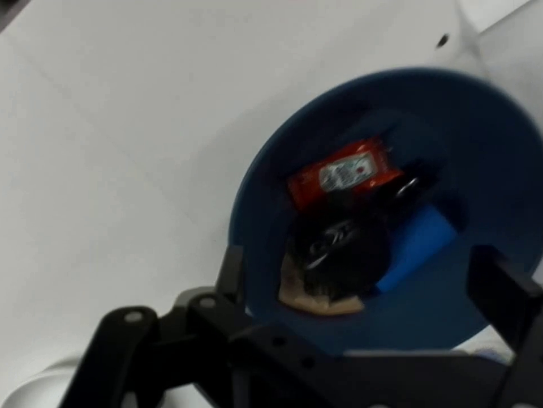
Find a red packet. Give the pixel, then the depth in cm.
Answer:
(341, 173), 24.8 cm

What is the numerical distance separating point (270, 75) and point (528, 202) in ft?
0.531

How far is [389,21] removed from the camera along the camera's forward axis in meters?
0.232

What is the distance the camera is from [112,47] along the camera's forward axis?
231mm

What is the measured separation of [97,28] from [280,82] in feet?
0.337

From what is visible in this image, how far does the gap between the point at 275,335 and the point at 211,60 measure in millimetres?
183

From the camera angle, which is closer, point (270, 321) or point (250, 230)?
point (250, 230)

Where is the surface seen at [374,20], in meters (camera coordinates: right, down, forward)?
(0.058, -0.102, 0.231)

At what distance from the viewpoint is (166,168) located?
0.858 ft

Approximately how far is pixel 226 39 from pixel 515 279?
185 mm

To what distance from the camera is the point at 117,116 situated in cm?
24.7

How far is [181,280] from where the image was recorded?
0.974 feet

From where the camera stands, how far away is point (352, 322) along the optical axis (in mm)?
280

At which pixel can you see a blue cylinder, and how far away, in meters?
[417, 243], 0.256 meters

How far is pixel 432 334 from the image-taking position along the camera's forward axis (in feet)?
0.856

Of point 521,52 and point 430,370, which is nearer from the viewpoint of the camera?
point 430,370

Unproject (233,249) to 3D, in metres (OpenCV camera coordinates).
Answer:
(-0.014, 0.017, 0.153)

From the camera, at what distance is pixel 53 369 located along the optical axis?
12.63 inches
